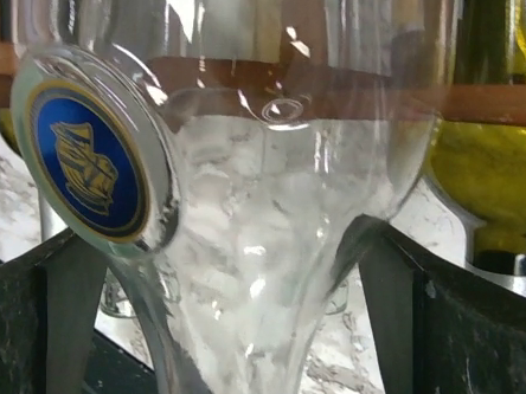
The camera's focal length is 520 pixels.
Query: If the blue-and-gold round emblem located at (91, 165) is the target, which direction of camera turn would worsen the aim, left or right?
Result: right
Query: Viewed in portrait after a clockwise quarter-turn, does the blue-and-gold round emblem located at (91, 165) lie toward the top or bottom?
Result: top
